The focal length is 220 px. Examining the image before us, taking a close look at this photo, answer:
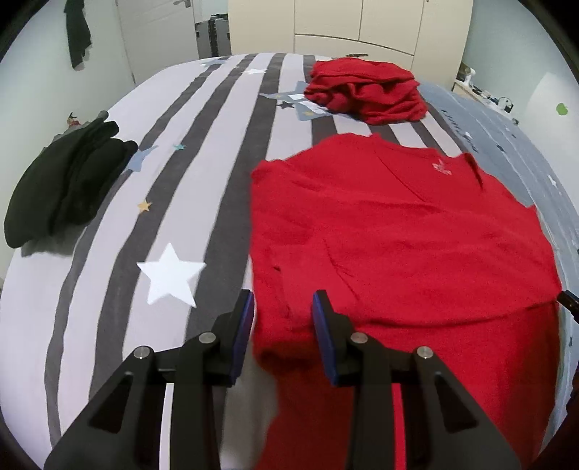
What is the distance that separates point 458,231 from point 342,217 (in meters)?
0.135

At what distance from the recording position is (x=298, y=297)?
146 mm

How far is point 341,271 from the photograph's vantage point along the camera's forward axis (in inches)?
6.60

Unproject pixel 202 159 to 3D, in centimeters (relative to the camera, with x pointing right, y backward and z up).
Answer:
(-10.6, -26.2, 9.9)

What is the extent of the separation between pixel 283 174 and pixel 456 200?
0.228 metres

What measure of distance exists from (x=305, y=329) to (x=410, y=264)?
0.346ft

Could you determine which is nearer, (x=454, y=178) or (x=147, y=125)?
(x=454, y=178)

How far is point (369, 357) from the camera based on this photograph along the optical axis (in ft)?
0.216

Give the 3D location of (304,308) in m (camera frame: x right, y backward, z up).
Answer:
(0.012, -0.139, -0.047)

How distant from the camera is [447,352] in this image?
126 millimetres

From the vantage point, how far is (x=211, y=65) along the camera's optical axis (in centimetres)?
53.7

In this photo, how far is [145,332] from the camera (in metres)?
0.148

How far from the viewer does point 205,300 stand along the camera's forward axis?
6.58 inches

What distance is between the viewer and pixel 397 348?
0.133 m

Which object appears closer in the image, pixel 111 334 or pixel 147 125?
pixel 111 334

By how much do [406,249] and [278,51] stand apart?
1392 millimetres

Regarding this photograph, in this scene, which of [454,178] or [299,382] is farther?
[454,178]

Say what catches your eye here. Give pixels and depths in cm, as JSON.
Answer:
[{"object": "red T-shirt", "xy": [398, 224], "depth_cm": 19.0}, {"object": "striped bed cover", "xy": [203, 145], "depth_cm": 28.1}]
